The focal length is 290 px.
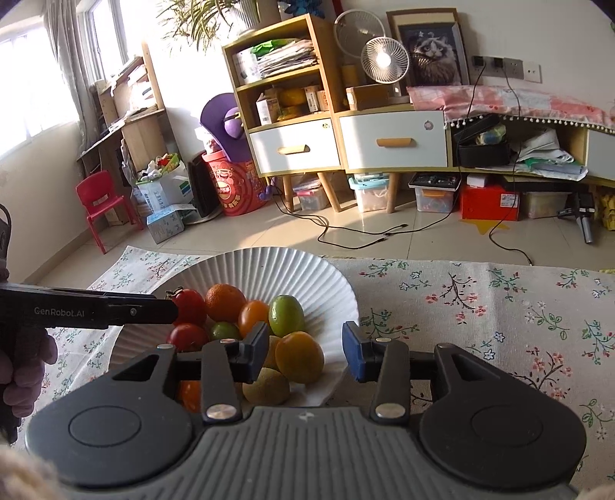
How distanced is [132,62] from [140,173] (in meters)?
0.828

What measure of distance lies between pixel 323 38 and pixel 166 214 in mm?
1098

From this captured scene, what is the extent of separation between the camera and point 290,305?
203mm

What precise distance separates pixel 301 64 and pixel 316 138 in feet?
0.918

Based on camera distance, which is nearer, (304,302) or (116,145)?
(304,302)

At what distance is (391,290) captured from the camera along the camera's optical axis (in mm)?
243

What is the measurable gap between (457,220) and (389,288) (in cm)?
81.4

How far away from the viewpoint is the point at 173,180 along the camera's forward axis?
1.418m

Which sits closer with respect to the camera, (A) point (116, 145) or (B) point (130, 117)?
(B) point (130, 117)

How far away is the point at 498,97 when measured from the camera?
2.085 feet

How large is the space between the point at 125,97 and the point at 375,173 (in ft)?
6.436

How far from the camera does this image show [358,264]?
0.282m

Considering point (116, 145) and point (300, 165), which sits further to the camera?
point (116, 145)

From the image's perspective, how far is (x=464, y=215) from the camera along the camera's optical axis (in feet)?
2.912

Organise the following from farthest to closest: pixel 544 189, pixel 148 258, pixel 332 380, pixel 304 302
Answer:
pixel 544 189 > pixel 148 258 > pixel 304 302 > pixel 332 380

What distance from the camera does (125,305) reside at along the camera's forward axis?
0.496 ft

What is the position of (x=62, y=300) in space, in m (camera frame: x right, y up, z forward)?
(-0.134, -0.021, 0.115)

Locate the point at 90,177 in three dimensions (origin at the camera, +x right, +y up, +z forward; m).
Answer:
(-1.475, 0.579, 1.493)

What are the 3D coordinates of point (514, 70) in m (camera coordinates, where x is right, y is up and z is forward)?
(0.785, 0.719, 0.668)

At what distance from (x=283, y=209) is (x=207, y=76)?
0.861m

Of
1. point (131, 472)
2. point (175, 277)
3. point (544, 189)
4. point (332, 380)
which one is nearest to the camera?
point (131, 472)

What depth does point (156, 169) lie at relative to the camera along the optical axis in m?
1.395

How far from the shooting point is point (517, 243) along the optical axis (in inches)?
28.18
